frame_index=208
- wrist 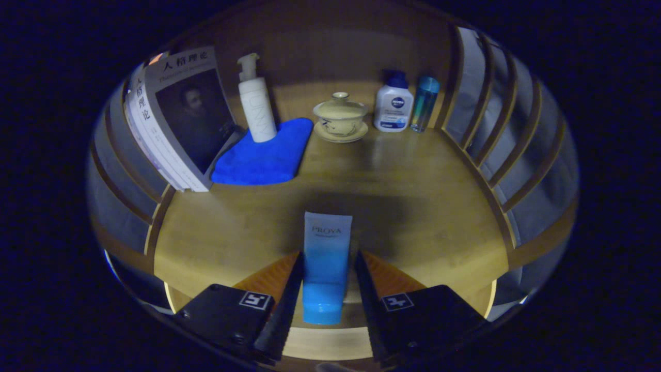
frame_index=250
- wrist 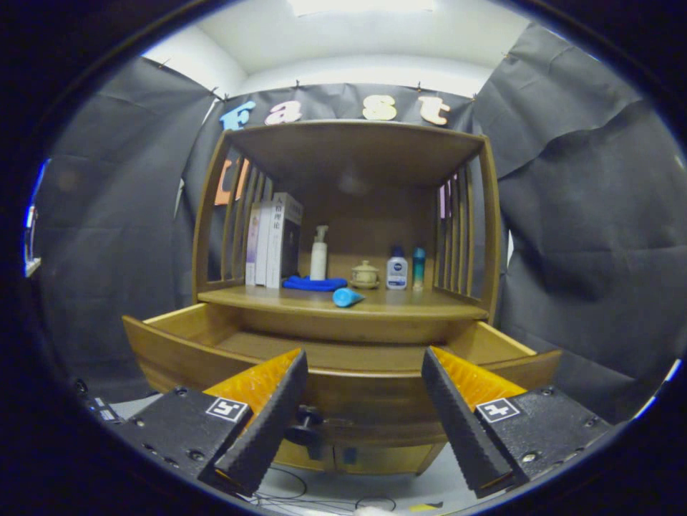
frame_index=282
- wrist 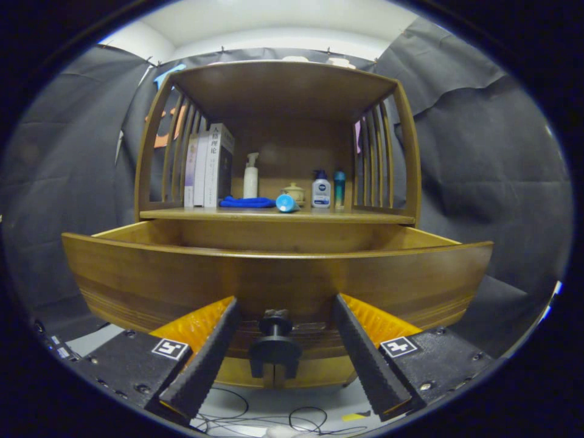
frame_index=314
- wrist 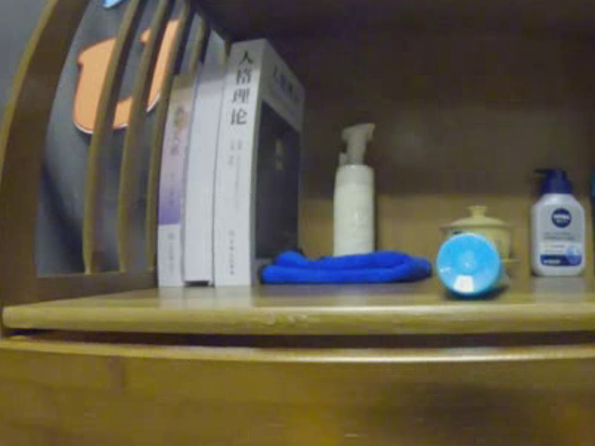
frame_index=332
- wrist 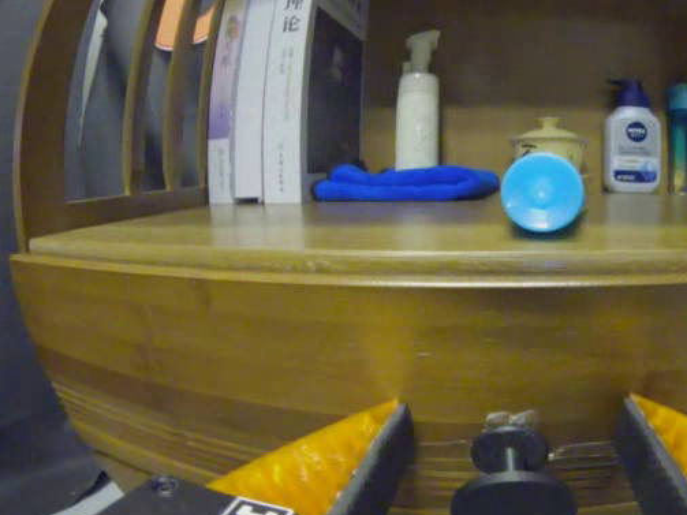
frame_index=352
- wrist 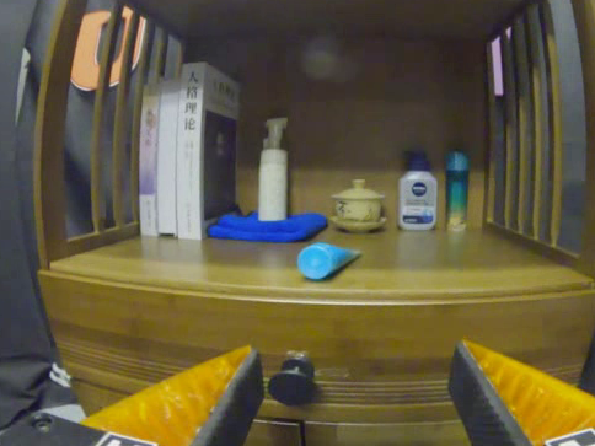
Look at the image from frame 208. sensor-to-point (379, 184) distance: 0.20 meters.
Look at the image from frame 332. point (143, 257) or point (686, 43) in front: Point (143, 257).
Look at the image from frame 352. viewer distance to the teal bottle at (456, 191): 0.60 meters.
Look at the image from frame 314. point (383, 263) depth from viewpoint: 0.40 meters.
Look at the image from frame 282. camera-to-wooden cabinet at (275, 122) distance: 0.62 meters.
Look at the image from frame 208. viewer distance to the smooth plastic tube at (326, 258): 0.11 meters.
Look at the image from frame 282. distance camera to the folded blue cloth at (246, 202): 0.50 meters.
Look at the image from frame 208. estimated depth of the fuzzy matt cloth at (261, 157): 0.21 meters.
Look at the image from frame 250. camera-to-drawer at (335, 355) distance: 0.39 meters.
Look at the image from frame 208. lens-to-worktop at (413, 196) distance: 0.19 meters.
